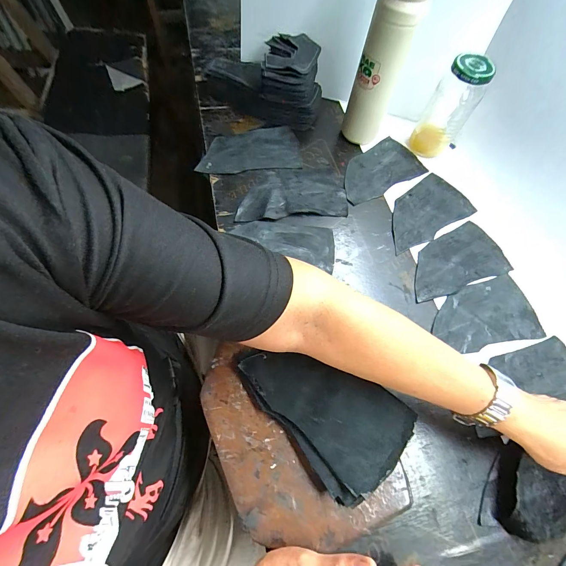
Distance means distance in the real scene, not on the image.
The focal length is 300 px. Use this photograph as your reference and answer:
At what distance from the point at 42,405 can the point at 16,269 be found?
0.280 ft

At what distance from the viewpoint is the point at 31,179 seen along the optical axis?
5.40 inches

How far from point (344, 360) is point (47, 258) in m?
0.216

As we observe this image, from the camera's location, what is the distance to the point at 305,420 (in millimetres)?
298

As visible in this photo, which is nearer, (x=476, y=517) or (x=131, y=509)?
(x=131, y=509)

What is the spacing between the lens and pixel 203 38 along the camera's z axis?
0.643 meters

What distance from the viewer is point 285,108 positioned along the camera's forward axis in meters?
0.510

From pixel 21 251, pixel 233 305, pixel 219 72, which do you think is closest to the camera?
pixel 21 251

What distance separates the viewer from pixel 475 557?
294mm

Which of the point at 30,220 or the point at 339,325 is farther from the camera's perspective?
the point at 339,325

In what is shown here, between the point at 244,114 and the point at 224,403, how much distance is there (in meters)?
0.491

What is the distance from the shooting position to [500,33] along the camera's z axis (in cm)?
39.9

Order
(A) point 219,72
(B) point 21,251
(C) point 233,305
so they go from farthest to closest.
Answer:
1. (A) point 219,72
2. (C) point 233,305
3. (B) point 21,251

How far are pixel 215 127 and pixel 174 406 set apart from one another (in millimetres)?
464

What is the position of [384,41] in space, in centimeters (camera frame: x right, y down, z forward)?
(11.8, -28.2, 34.6)

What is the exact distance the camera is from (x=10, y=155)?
0.136 metres

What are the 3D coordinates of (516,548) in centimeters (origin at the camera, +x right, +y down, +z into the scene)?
(23.6, 26.7, 29.9)

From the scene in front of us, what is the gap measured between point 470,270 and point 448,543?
0.326 meters

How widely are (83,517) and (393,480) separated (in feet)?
0.883

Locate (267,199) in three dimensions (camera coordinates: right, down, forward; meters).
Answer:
(-0.023, -0.126, 0.449)

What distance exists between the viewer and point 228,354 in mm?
340

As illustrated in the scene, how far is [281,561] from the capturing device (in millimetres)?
242

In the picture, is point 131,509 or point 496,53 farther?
point 496,53
